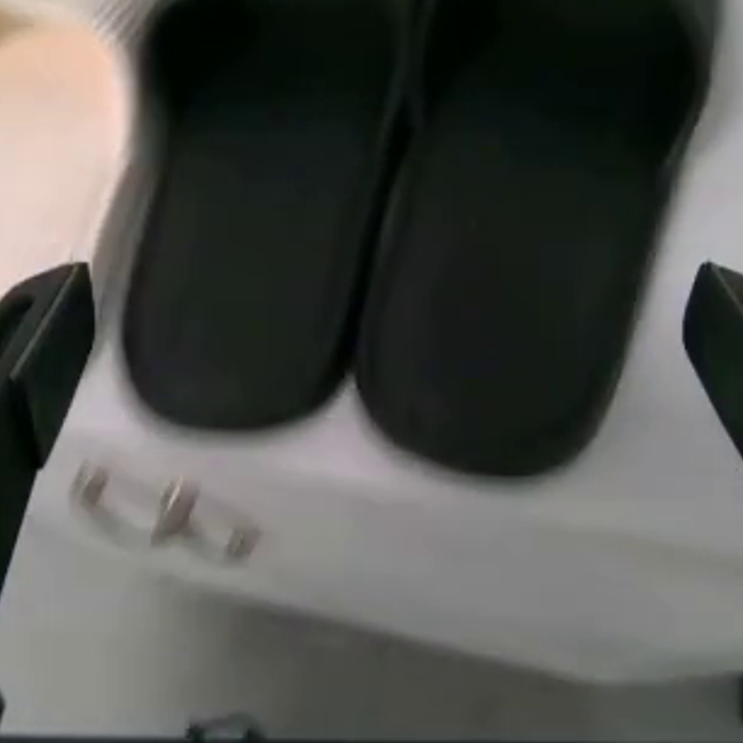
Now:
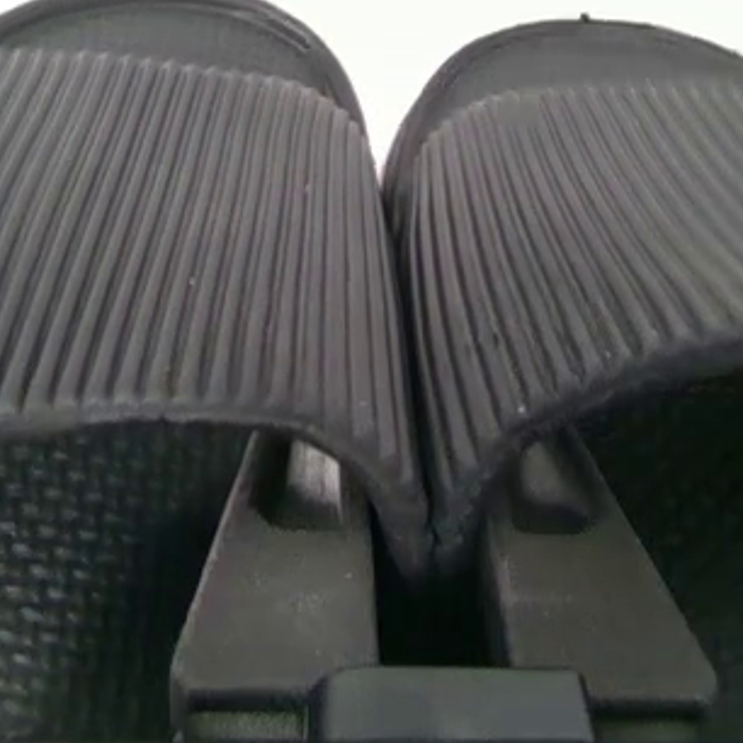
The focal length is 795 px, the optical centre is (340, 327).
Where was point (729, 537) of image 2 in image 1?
[569, 9]
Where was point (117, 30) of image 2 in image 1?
out of view
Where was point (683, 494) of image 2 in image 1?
out of view
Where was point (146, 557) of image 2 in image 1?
out of view
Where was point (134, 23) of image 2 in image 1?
out of view
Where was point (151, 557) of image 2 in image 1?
out of view
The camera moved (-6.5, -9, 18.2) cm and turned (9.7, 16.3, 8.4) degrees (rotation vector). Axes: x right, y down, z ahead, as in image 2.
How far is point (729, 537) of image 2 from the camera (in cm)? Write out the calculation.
Match in image 1: (569, 9)
Lens distortion: small
With the camera's turn undone = (569, 9) rotated by (-9.7, -16.3, -8.4) degrees = (297, 153)
Shift in x = 297 - 729 = -432 px
Pixels from centre = 297 - 340 = -43 px
Depth = (focal length * move right - pixels from centre * move ahead) / shift = (795 * (-6.5) - (-43) * 18.2) / (-432) = (-5167.5 - (-782.6)) / (-432) = -4384.9 / (-432) = 10.2 cm
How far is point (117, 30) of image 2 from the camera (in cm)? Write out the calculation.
Match in image 1: out of view, so can't triangulate
Depth by eye ~ 13.8 cm
